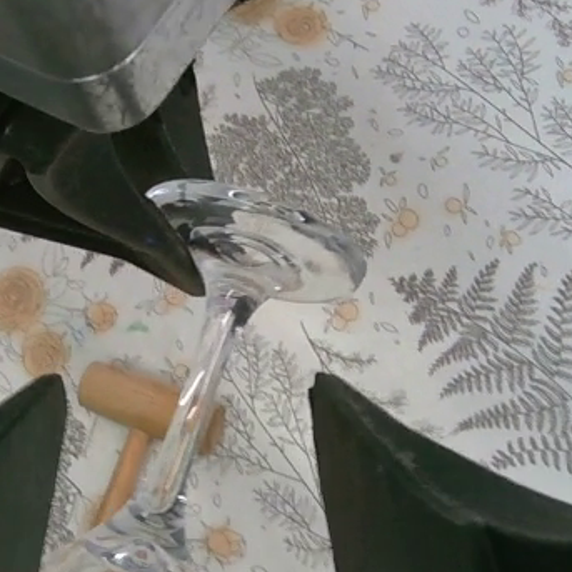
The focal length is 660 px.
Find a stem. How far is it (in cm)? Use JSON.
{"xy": [229, 307], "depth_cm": 20.0}
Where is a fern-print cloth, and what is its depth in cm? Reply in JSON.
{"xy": [487, 90], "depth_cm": 35.9}
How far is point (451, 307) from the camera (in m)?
0.33
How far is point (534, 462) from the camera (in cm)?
30.4
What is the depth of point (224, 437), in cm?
33.9
